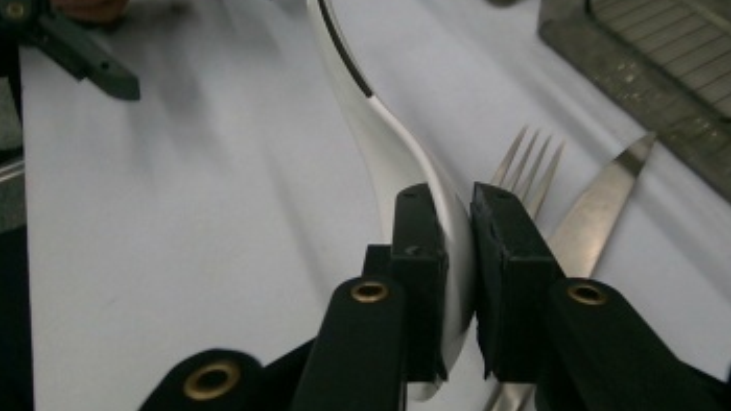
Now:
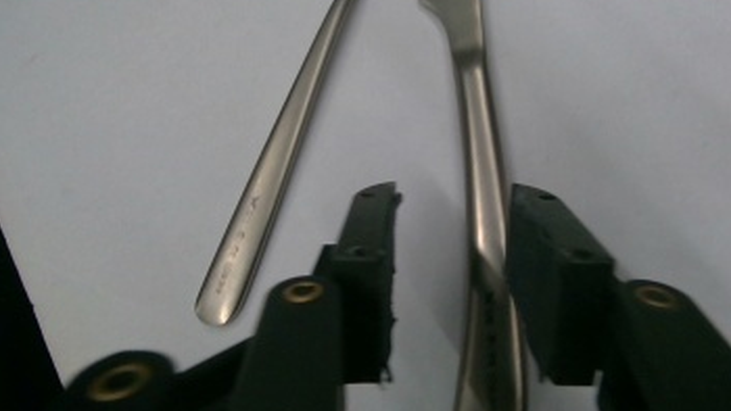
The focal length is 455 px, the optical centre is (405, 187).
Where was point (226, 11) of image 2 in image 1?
[292, 279]
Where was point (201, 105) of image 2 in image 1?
hidden
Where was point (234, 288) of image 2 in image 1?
out of view
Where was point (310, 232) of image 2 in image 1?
out of view
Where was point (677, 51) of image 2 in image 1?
hidden
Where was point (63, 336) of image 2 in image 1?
out of view
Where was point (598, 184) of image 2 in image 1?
out of view
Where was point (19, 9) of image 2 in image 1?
[116, 246]
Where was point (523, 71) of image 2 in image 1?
hidden
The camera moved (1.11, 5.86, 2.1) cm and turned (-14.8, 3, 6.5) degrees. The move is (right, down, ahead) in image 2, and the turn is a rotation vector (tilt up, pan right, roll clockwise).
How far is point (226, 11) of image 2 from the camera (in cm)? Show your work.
In image 1: (292, 279)
Lens distortion: small
With the camera's turn undone = (292, 279) rotated by (14.8, -3, -6.5) degrees = (274, 174)
Shift in y = 174 − 11 = 163 px
Pixels from centre = 174 − 187 = -13 px
Depth = (focal length × move down − pixels from centre × move ahead) / shift = (455 × 5.86 − (-13) × 2.1) / 163 = (2666.3 − (-27.3)) / 163 = 2693.6 / 163 = 16.5 cm
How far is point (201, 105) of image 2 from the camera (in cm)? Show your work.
In image 1: hidden, so can't triangulate
Depth by eye ≈ 15.1 cm
